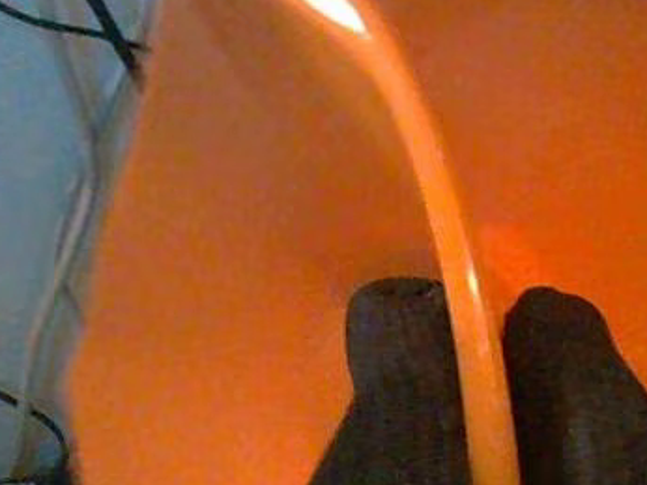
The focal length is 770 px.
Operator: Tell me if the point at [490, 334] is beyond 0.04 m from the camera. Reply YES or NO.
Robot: YES
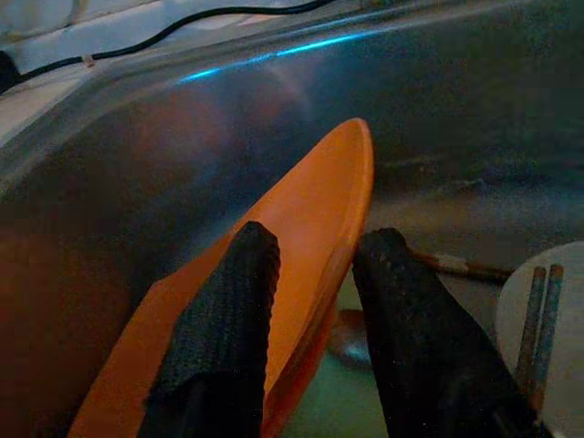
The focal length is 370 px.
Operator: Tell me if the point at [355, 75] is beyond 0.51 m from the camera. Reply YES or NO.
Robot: NO
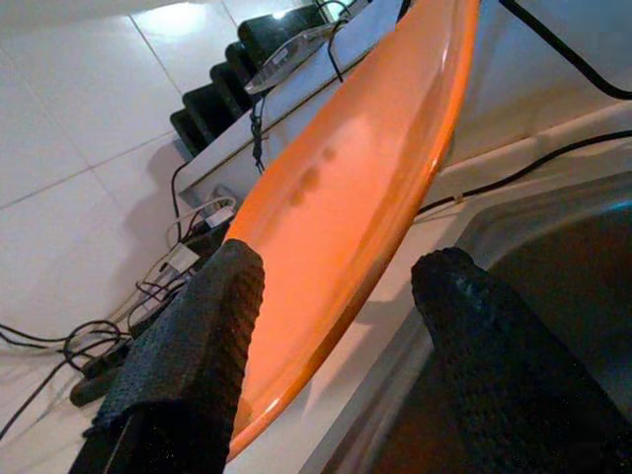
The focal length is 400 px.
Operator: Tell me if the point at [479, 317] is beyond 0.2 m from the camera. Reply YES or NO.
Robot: NO
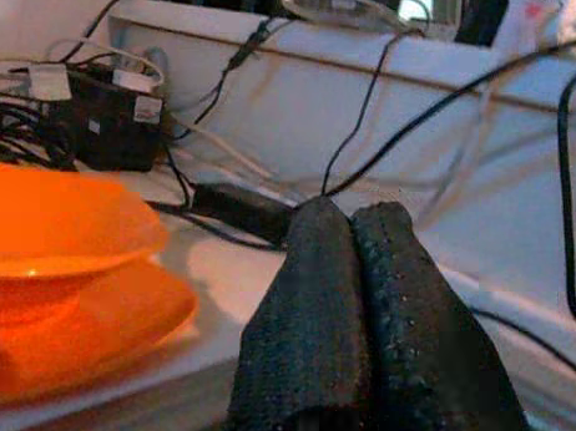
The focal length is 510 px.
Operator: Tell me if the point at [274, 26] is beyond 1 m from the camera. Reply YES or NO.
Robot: NO
